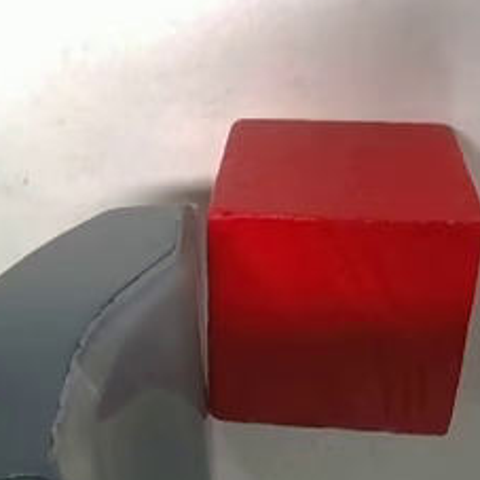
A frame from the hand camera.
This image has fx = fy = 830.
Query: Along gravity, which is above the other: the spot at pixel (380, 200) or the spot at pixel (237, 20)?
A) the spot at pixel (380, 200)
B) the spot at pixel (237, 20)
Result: A
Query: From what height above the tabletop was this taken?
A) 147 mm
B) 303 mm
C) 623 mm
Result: A
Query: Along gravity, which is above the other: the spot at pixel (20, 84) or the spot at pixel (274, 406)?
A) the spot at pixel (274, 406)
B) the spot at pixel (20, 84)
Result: A
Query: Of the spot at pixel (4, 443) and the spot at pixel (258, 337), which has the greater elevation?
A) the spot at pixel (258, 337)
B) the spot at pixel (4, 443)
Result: B
